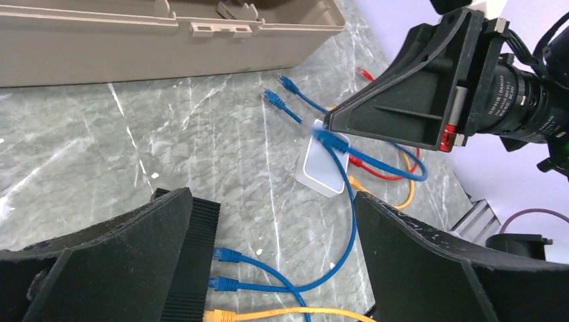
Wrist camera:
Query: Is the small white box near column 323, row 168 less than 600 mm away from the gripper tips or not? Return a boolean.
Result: true
